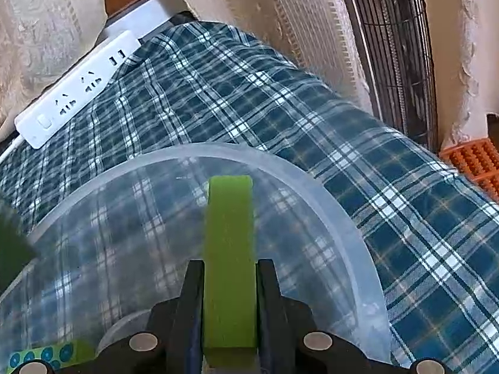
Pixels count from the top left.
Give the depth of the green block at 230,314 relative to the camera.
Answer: 93 mm from the camera.
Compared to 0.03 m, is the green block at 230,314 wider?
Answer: No
